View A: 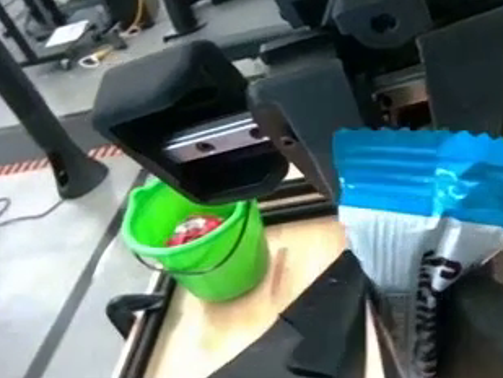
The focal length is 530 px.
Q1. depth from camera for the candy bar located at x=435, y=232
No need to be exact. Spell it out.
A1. eighty millimetres

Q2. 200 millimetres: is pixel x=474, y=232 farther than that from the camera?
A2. no

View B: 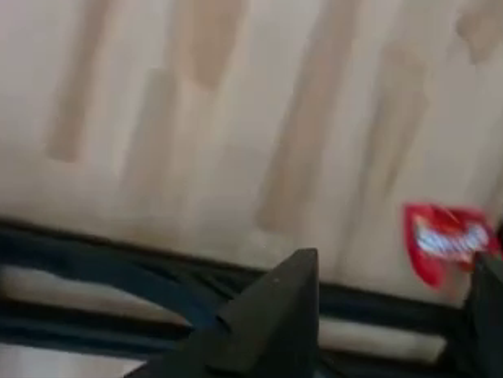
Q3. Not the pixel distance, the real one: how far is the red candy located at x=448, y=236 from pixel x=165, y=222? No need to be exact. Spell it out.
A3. one hundred ninety-nine millimetres

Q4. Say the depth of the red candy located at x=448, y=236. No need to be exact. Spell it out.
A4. three hundred sixty-eight millimetres

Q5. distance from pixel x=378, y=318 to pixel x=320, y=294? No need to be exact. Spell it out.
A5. fifty-one millimetres

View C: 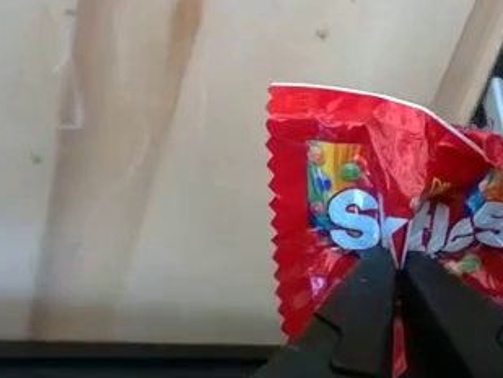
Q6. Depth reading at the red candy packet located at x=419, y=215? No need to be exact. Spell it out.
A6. ninety-nine millimetres

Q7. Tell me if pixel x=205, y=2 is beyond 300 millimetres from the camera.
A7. no

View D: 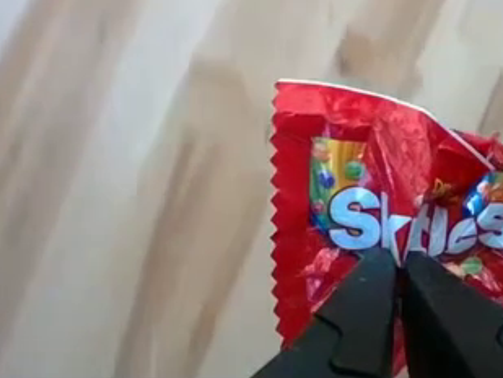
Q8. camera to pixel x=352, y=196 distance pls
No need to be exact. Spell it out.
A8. one hundred one millimetres

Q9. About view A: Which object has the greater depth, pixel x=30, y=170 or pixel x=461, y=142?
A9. pixel x=30, y=170

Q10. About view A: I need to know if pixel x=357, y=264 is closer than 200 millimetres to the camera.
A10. yes

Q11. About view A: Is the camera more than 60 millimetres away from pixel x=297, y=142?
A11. yes

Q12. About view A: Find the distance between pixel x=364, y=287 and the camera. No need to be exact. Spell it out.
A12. eighty-six millimetres

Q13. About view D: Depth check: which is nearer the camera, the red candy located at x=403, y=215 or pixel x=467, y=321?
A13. pixel x=467, y=321

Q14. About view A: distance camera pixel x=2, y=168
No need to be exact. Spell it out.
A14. three thousand two hundred eighty-one millimetres

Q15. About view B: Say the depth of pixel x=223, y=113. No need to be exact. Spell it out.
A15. three hundred forty-one millimetres

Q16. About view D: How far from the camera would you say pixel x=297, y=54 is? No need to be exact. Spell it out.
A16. one hundred eighty-six millimetres

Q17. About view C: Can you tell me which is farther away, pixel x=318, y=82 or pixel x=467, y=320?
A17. pixel x=318, y=82

